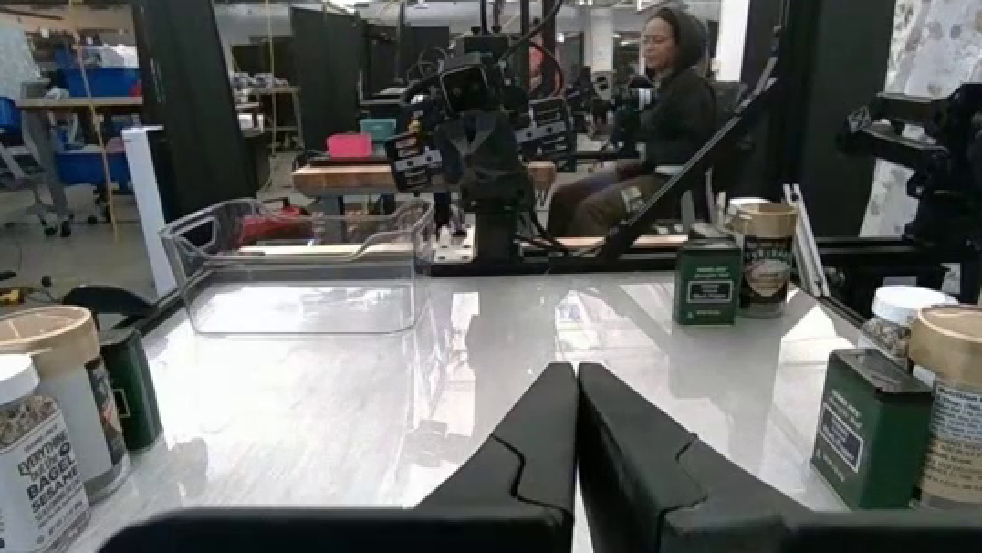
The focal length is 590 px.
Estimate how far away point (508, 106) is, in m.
0.62
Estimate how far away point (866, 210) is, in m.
3.12
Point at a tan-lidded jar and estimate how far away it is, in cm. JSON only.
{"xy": [50, 333], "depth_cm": 33.1}
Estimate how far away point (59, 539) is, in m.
0.33
